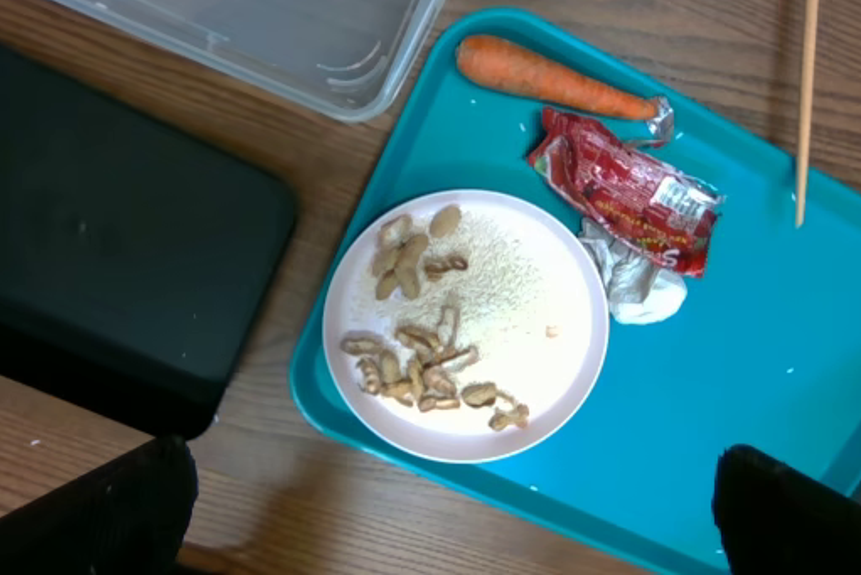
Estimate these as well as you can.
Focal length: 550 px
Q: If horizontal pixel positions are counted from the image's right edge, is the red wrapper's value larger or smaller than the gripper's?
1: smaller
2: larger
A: 1
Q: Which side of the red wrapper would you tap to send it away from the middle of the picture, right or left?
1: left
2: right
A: 1
